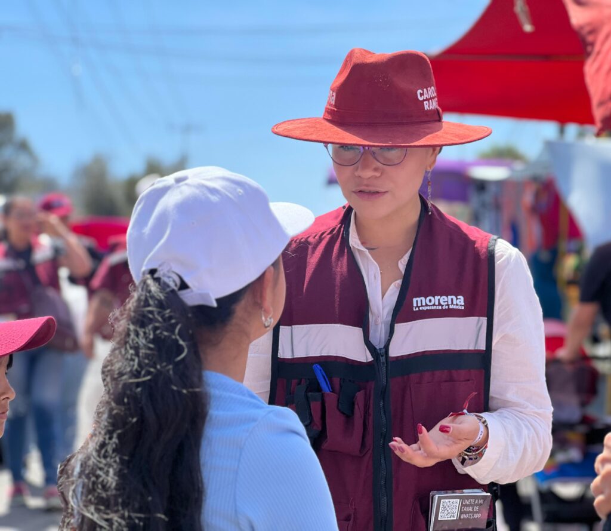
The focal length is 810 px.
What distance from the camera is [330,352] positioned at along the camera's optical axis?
2.02 meters

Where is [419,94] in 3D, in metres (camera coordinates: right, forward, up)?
(0.29, 2.08, 0.44)

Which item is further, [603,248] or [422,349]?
[603,248]

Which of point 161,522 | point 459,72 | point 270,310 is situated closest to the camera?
point 161,522

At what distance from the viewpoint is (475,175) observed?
8461 mm

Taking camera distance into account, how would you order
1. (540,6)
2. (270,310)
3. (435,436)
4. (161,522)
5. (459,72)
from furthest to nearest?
1. (459,72)
2. (540,6)
3. (435,436)
4. (270,310)
5. (161,522)

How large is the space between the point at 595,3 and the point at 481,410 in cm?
161

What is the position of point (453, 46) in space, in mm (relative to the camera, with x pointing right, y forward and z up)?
(781, 4266, 1151)

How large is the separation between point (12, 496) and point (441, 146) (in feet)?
15.5

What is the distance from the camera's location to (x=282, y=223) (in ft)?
5.08

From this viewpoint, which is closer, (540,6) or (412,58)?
(412,58)

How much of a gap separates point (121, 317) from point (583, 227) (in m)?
3.97

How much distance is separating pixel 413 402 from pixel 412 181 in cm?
56

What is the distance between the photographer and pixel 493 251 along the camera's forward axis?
6.64 ft

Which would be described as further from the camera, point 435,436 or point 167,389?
point 435,436

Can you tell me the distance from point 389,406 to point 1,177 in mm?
39479

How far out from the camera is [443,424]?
184cm

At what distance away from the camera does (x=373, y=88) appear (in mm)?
2070

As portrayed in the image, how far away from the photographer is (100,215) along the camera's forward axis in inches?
1688

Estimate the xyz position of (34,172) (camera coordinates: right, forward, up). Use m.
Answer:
(-13.39, 40.06, 4.58)

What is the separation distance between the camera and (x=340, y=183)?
2105 millimetres

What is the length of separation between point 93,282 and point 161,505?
186 inches

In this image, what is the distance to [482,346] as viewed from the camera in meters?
1.99
